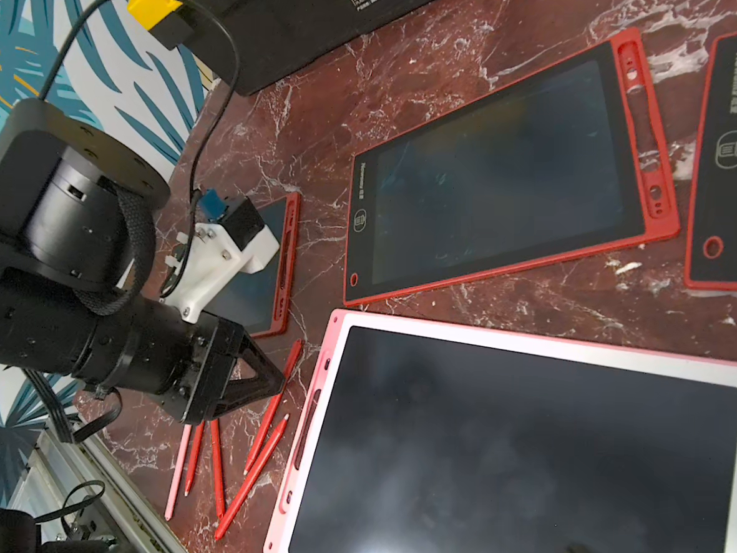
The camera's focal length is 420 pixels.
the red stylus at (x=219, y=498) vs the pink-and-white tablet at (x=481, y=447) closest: pink-and-white tablet
